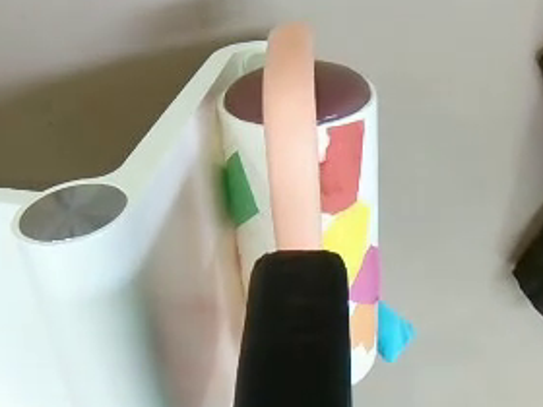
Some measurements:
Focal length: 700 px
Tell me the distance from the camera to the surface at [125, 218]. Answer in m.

0.135 m.

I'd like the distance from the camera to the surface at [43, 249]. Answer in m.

0.129 m.

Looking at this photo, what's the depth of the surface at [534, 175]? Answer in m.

0.314 m.

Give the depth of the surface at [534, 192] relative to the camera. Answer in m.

0.318 m.

